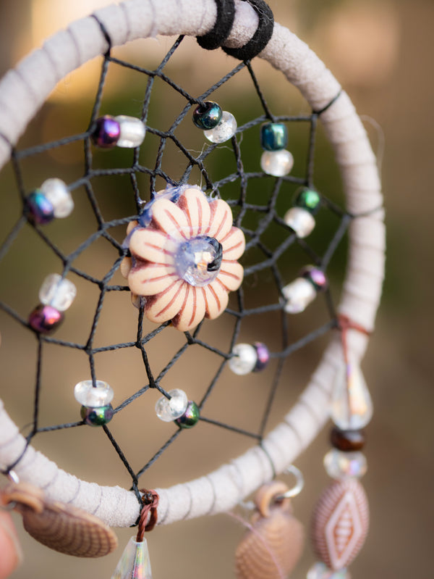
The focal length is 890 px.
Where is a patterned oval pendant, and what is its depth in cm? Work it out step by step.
Position in the image: (340, 523)
Endpoints: (332, 568), (349, 479)
Apparent span = √((349 - 332)² + (568 - 479)²) = 91 px
Physical span ≈ 1.3 cm
Depth = focal length · physical span / apparent span = 890 · 1.3 / 91 = 12.7 cm
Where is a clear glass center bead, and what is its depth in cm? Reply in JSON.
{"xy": [199, 260], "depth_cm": 10.7}
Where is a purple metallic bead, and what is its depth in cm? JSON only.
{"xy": [45, 319], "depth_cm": 10.2}
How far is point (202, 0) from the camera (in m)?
0.107
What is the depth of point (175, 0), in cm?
10.5
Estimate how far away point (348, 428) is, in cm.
13.6
